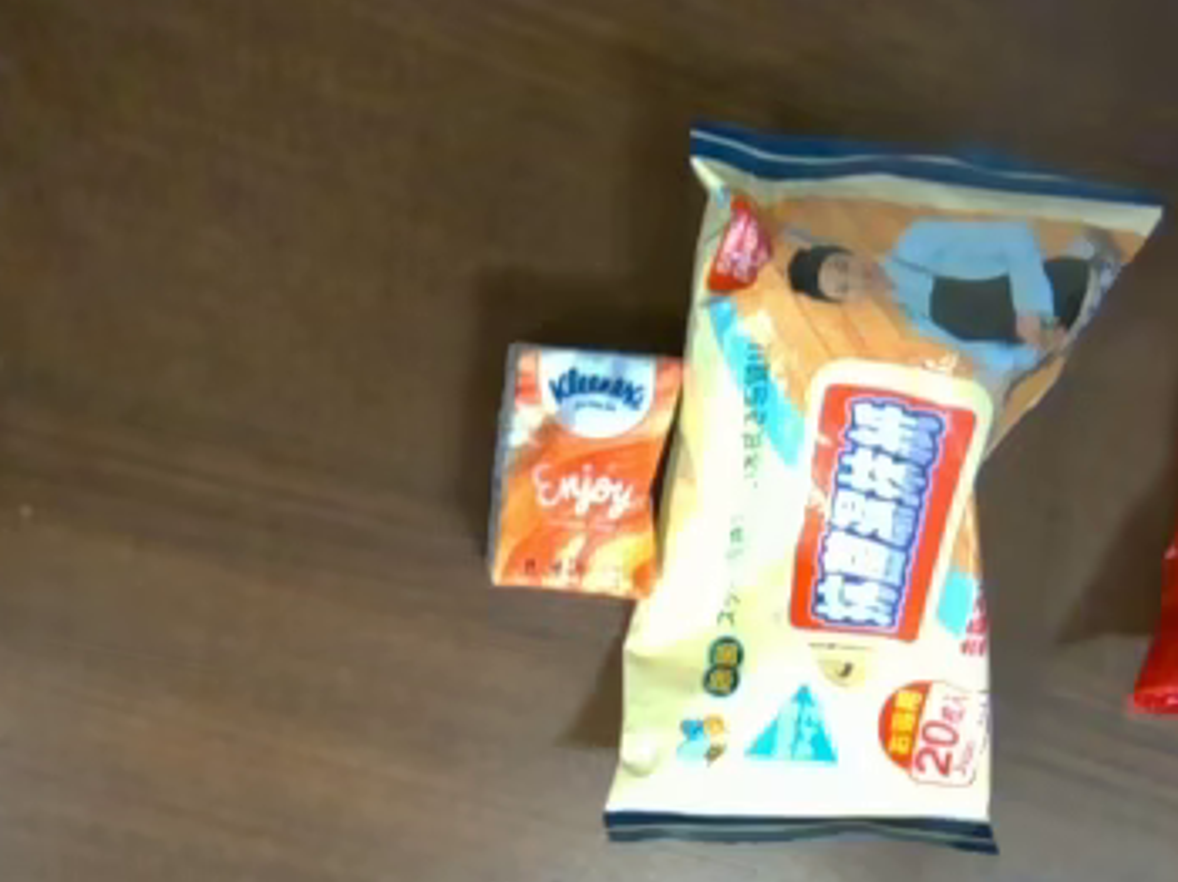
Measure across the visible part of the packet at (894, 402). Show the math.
Real span ≈ 21.5 cm
Edges: (840, 834), (926, 156)
Apparent span = √((926 − 840)² + (834 − 156)²) = 683 px
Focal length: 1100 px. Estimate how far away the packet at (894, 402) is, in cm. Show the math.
Depth = focal length × real span ÷ apparent span = 1100 × 21.5 ÷ 683 = 34.6 cm
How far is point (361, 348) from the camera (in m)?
0.351
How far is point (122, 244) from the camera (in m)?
0.339
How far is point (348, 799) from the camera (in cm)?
38.1
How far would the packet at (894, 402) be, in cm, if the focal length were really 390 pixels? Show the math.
Depth = focal length × real span ÷ apparent span = 390 × 21.5 ÷ 683 = 12.3 cm
